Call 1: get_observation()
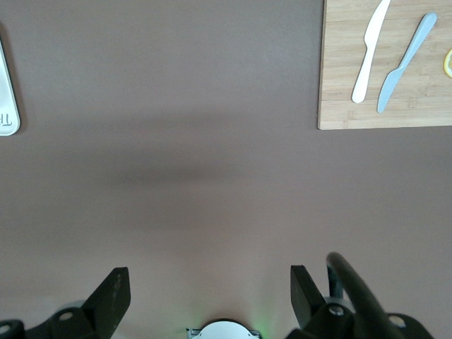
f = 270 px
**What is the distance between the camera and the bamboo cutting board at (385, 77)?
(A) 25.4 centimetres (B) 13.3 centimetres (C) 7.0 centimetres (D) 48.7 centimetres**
D

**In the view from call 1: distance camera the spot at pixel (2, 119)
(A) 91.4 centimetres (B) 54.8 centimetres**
B

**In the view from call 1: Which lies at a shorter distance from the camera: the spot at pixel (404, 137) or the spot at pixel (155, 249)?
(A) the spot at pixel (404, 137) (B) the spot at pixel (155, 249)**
A

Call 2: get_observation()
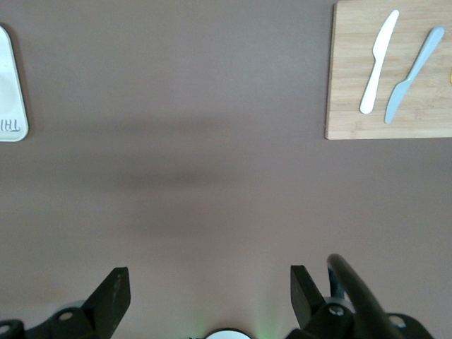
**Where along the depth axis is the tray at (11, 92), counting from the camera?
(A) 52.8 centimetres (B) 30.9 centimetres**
A

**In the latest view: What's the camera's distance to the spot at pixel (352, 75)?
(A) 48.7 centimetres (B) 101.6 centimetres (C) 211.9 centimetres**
A

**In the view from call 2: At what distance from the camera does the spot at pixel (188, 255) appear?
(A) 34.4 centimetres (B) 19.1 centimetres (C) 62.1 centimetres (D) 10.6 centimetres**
C

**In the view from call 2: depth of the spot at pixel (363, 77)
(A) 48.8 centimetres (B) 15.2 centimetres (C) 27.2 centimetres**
A

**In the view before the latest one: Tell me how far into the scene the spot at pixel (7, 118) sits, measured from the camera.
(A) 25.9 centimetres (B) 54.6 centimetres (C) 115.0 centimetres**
B

